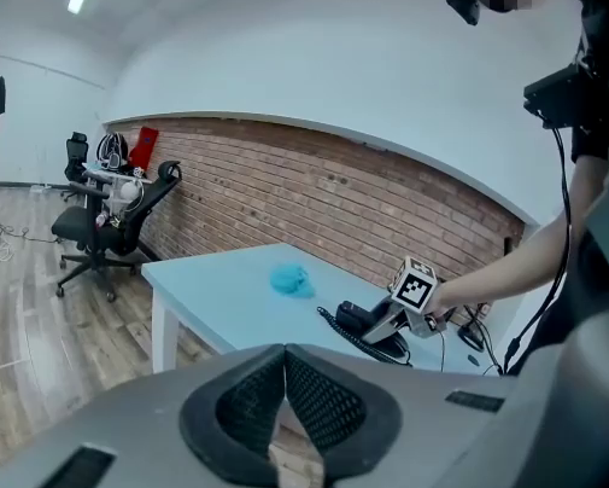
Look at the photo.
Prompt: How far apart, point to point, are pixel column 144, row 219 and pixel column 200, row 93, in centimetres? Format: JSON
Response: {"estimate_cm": 105.0}

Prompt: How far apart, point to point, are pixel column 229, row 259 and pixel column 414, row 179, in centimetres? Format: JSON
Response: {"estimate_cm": 93.9}

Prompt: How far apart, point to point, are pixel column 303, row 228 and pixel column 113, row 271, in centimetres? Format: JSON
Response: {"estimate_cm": 157.9}

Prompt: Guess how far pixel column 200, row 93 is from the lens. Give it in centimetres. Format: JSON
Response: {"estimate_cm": 103.1}

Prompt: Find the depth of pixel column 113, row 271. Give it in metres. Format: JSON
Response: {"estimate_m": 1.021}

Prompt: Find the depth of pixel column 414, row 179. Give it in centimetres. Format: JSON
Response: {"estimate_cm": 85.5}

